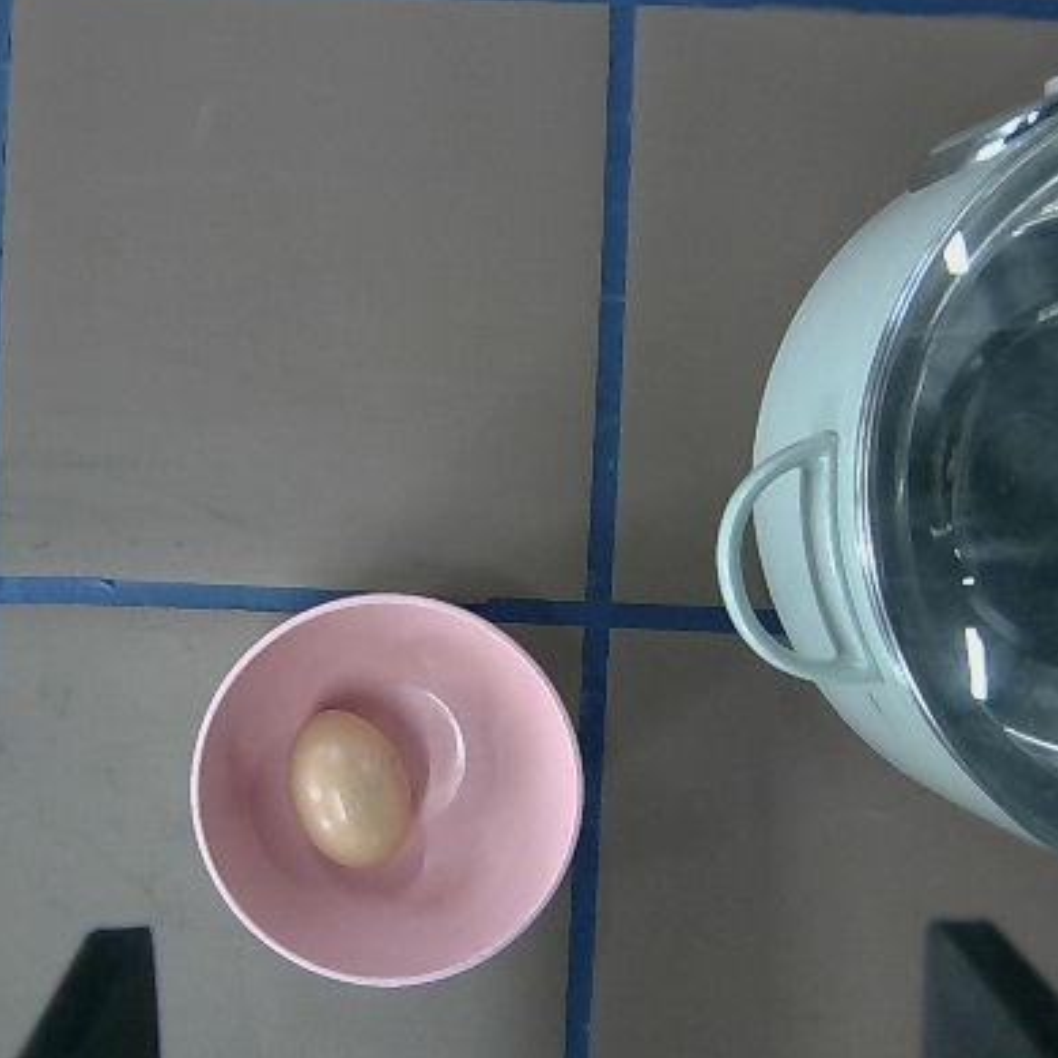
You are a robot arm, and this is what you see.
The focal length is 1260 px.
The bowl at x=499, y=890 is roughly 13.3 centimetres across.
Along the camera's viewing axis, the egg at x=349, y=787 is 46.5 centimetres out.
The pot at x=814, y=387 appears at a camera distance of 38.1 centimetres.
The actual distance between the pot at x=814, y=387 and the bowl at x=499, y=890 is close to 20.1 centimetres.
